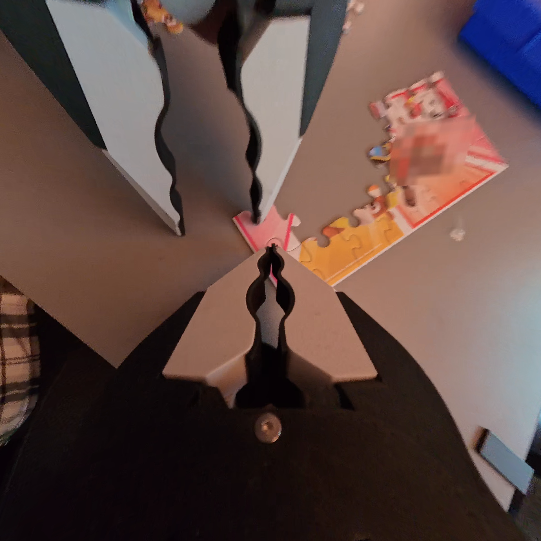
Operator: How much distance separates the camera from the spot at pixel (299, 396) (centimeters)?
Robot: 14.4 centimeters
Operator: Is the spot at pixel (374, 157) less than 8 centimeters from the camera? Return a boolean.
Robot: false
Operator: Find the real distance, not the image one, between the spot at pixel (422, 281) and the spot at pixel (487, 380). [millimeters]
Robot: 90 millimeters
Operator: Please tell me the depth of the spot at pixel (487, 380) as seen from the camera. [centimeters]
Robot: 17.6 centimeters
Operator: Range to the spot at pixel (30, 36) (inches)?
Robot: 2.4 inches
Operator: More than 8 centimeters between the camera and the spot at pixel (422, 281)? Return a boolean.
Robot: true
